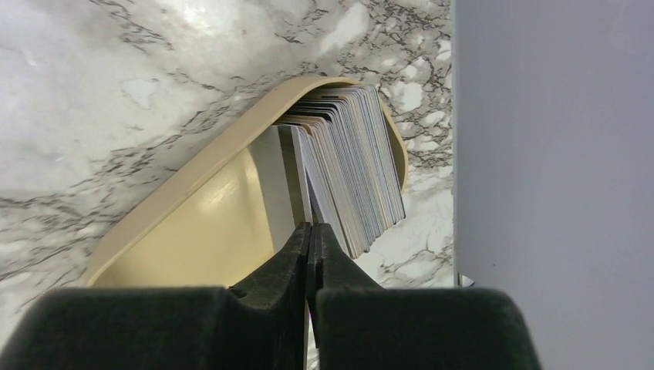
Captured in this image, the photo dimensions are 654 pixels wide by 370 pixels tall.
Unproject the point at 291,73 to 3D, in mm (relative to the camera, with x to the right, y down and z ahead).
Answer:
(-23, -68, 200)

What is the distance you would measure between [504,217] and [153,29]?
0.33m

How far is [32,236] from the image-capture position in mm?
162

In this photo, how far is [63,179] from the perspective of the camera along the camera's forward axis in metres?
0.16

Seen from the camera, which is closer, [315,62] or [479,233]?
[315,62]

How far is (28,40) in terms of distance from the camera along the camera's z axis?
5.48 inches

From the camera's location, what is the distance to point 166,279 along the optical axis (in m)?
0.20

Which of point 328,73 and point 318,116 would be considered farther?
point 328,73

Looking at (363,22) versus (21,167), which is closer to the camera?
(21,167)

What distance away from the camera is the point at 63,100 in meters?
0.15

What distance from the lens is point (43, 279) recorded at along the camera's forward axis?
0.17 metres

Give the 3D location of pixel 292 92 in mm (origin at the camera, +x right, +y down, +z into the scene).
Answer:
(-19, -48, 169)

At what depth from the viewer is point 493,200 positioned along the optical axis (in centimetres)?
33.5

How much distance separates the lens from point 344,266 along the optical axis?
0.09 meters

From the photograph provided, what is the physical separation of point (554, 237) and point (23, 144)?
0.37 metres

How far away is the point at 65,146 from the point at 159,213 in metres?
0.06

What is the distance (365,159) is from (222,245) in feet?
0.35
